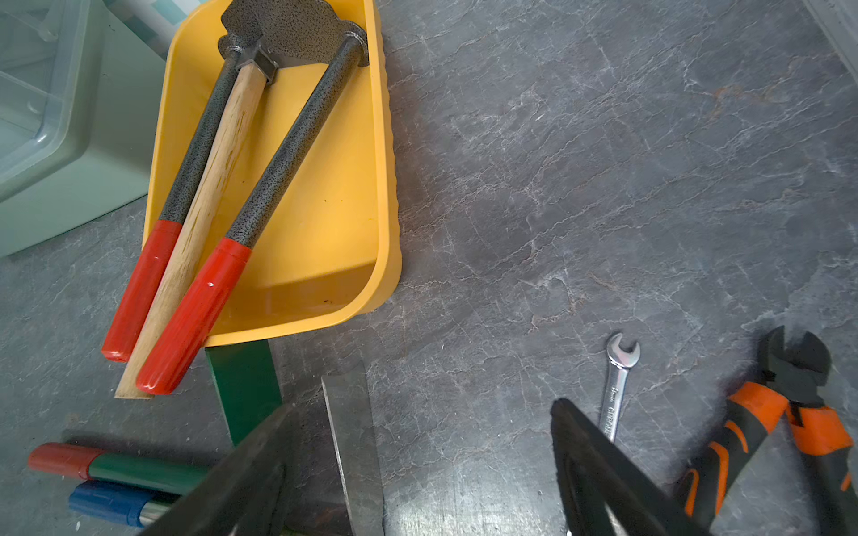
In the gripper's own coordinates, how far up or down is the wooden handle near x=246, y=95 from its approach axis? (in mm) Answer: 91 up
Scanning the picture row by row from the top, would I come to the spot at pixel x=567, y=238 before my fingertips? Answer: yes
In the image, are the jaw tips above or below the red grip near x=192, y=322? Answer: below
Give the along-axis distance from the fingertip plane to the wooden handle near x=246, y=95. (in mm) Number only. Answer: 312
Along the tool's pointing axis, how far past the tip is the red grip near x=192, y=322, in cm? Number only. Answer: 11.0
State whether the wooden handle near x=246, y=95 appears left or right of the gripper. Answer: left
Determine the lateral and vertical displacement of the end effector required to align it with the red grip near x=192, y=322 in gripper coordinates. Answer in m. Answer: 0.166 left, 0.046 down
